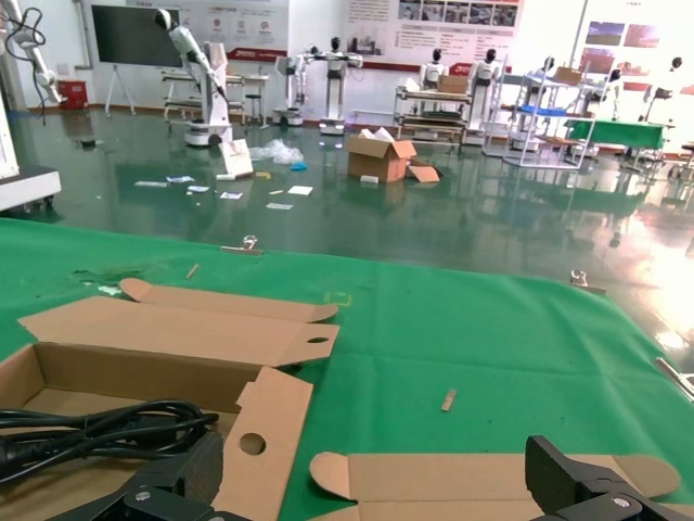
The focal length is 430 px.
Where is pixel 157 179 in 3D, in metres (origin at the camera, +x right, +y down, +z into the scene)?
(-1.757, -0.768, 3.880)

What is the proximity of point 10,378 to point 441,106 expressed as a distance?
595.2 cm

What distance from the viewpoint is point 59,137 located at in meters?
5.01

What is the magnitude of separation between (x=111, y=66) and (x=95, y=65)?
0.723ft

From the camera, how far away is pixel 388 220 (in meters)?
3.36

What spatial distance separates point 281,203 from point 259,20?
3774 millimetres

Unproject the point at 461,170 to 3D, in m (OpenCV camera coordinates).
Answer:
(1.255, -1.034, 4.755)

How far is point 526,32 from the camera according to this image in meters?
5.28

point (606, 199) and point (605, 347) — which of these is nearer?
point (605, 347)

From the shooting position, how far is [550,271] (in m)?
2.67

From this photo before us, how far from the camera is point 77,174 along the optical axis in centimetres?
384.8

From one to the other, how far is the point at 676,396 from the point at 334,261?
0.51 meters

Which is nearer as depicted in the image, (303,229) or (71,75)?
(303,229)

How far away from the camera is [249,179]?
13.464 feet

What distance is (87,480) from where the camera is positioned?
32.7 centimetres

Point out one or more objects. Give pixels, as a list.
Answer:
- cable (99, 429)

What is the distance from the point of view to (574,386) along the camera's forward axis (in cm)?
48.2

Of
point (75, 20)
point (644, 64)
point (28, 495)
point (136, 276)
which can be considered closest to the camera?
point (28, 495)
